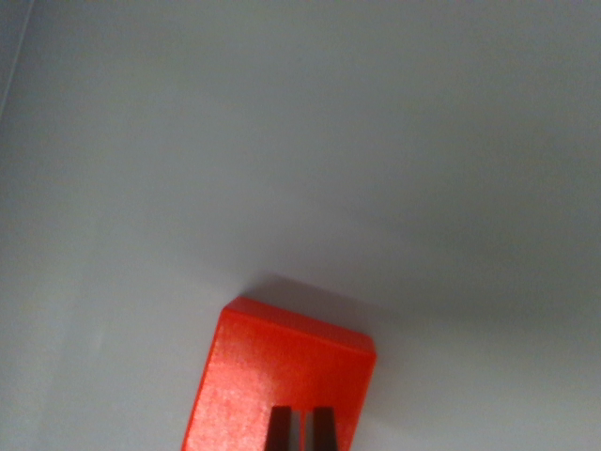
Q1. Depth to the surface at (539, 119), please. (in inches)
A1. The surface at (539, 119) sits about 6.6 in away.

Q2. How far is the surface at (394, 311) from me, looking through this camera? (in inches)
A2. About 6.8 in from the camera.

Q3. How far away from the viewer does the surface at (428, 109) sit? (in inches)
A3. 6.7 in.

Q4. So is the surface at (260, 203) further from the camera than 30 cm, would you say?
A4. no

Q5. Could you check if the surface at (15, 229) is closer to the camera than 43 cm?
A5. yes

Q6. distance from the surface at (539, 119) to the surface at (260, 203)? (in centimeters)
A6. Straight line: 8.5 cm.

